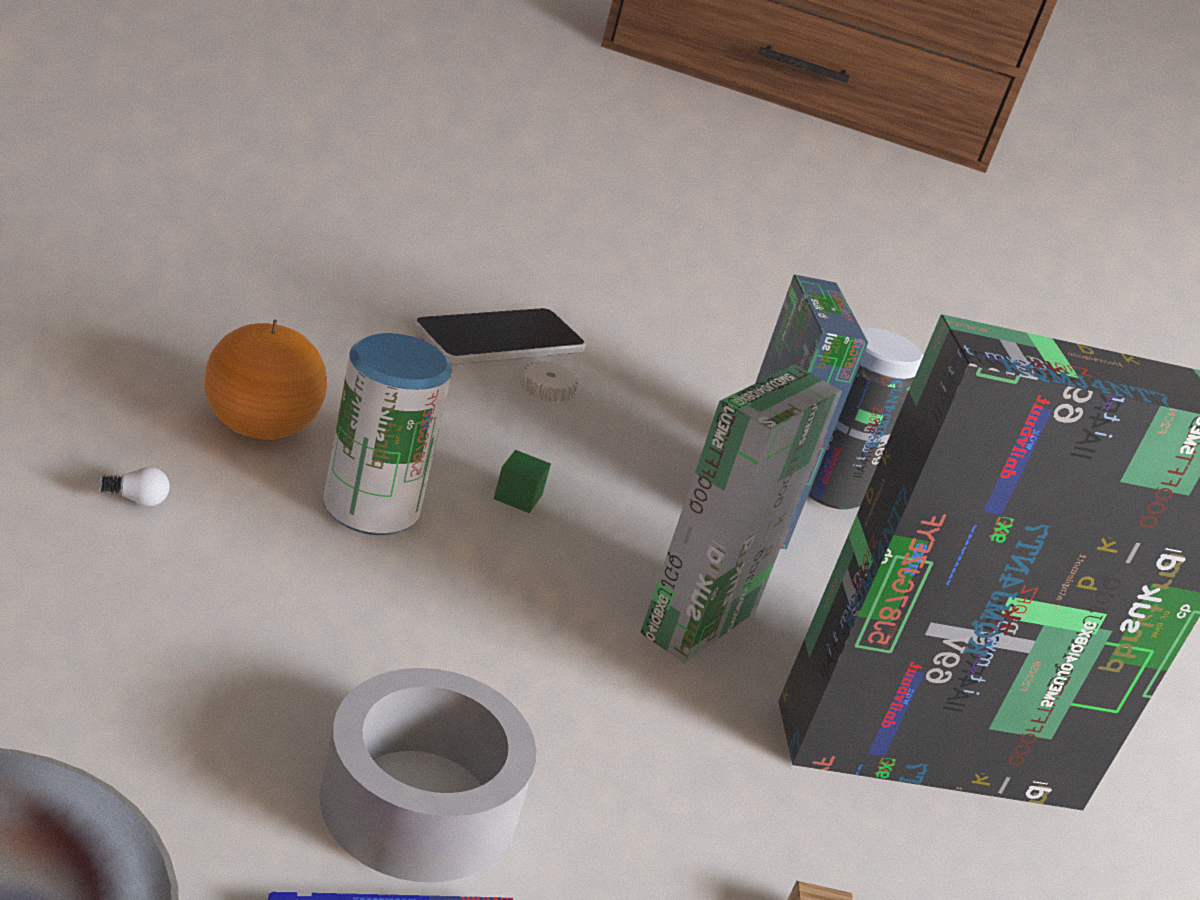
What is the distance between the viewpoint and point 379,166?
1.48 meters

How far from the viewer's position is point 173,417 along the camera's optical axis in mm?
992

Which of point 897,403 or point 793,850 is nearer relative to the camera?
point 793,850

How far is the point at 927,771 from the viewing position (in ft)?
2.80

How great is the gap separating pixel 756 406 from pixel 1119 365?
0.20 metres

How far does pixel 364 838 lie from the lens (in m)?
0.70

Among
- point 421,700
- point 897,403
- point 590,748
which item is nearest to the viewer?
point 421,700

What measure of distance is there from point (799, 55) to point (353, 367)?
1306 mm

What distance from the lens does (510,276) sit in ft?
4.36

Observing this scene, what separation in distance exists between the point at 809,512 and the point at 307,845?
0.53 meters

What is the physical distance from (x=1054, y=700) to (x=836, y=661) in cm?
13.6

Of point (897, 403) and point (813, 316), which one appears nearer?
point (813, 316)

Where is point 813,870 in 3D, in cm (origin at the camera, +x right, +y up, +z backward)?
(11.8, -23.3, -77.7)

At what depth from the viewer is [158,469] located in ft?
2.95

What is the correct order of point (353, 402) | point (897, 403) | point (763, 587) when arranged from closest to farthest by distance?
point (353, 402), point (763, 587), point (897, 403)

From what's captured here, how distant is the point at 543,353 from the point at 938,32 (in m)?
1.02

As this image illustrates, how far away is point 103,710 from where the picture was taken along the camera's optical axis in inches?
29.38

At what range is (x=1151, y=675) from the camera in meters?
0.82

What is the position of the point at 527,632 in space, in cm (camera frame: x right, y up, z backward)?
(-4.6, -11.6, -88.9)

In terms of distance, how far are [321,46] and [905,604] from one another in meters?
1.25

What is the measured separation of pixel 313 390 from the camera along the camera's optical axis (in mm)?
971

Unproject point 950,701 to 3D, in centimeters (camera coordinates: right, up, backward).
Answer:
(20.6, -14.8, -82.3)

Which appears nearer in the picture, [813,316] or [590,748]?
[590,748]
